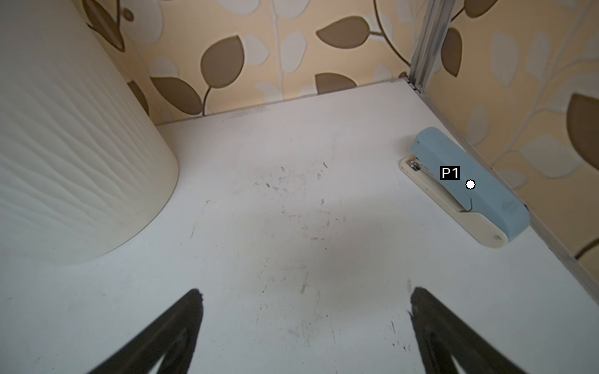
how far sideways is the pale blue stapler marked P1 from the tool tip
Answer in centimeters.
Right by 18.9 centimetres
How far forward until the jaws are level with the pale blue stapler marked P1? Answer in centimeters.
15.4 centimetres
